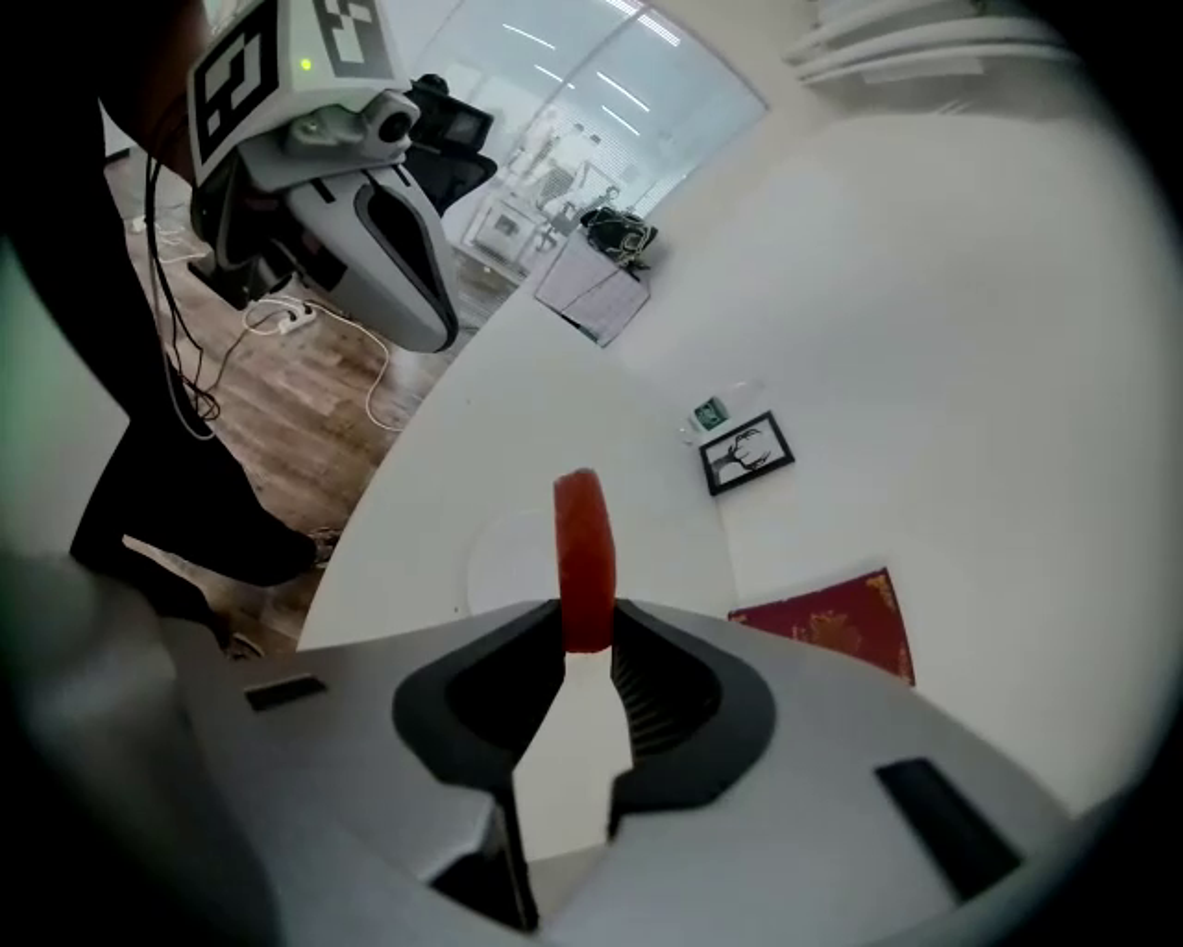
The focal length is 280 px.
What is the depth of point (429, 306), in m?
0.106
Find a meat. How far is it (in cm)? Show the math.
Pixel: (583, 537)
Opposite edges: (559, 563), (614, 558)
Apparent span = sqrt((614 - 559)^2 + (563 - 558)^2) = 55 px
Real span ≈ 2.0 cm
Depth = focal length * real span / apparent span = 280 * 2.0 / 55 = 10.2 cm
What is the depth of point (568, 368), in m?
0.480
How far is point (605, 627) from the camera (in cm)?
9.5
